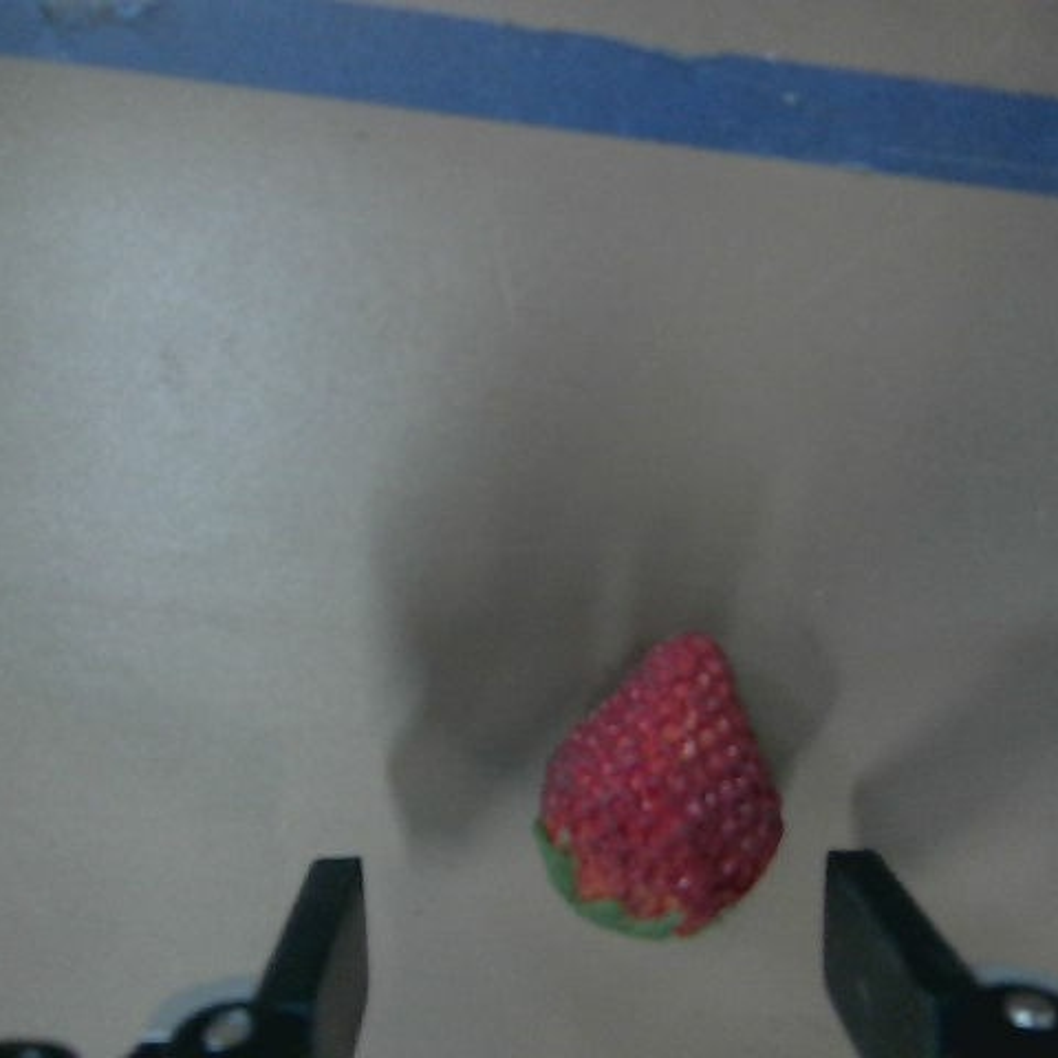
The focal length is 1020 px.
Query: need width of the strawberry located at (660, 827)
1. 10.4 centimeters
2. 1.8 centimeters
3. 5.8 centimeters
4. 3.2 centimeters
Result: 4
